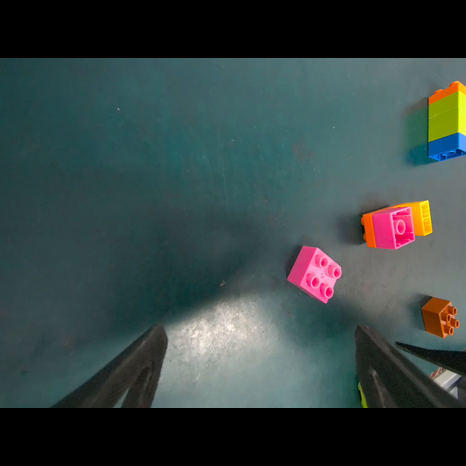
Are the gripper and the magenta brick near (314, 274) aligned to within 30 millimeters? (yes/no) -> No
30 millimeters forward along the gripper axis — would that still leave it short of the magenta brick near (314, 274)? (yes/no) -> Yes
